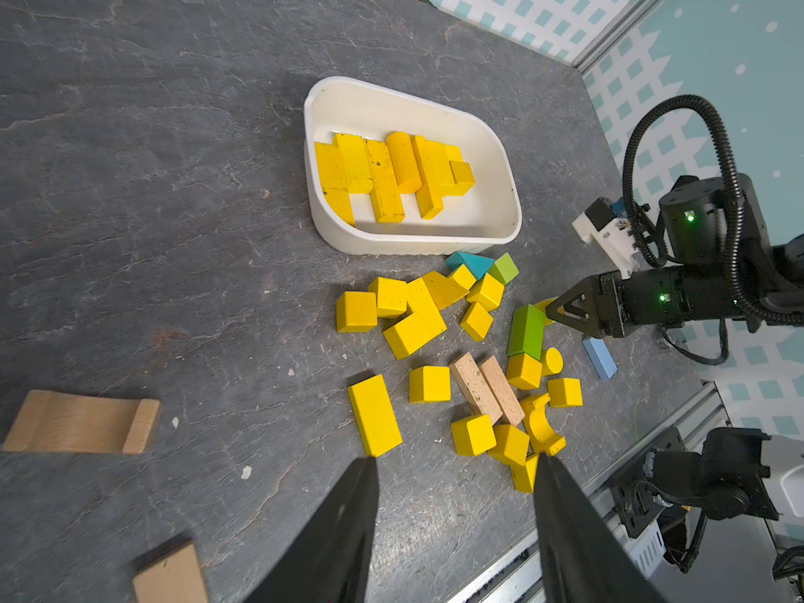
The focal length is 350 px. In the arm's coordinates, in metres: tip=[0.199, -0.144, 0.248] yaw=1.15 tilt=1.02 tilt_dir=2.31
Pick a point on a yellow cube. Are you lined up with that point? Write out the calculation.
Yellow cube: at (356, 304)
Spot straight below the gripper: (287, 460)
Gap right in the picture: about 0.031 m
Gap up in the picture: about 0.119 m
Picture right, in the arm's axes = (cos(yaw), sin(yaw)) = (cos(1.15), sin(1.15)) = (0.408, 0.913)
Picture up, in the arm's axes = (-sin(yaw), cos(yaw)) = (-0.913, 0.408)
Move = gap right * picture right + gap up * picture up = 0.031 * (0.408, 0.913) + 0.119 * (-0.913, 0.408) = (-0.096, 0.077) m
New position = tip + move = (0.199, -0.144) + (-0.096, 0.077) = (0.103, -0.067) m
Length of the move = sqrt((-0.096)^2 + 0.077^2) = 0.123 m
Lined up (within 0.02 m)? 0.123 >= 0.02, so no
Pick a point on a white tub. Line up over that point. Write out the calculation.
White tub: at (352, 106)
Spot straight below the gripper: (287, 460)
Gap right in the picture: about -0.003 m
Gap up in the picture: about 0.310 m
Picture right, in the arm's axes = (cos(yaw), sin(yaw)) = (cos(1.15), sin(1.15)) = (0.408, 0.913)
Picture up, in the arm's axes = (-sin(yaw), cos(yaw)) = (-0.913, 0.408)
Move = gap right * picture right + gap up * picture up = -0.003 * (0.408, 0.913) + 0.310 * (-0.913, 0.408) = (-0.284, 0.124) m
New position = tip + move = (0.199, -0.144) + (-0.284, 0.124) = (-0.085, -0.020) m
Length of the move = sqrt((-0.284)^2 + 0.124^2) = 0.310 m
Already lined up (within 0.02 m)? 0.310 >= 0.02, so no
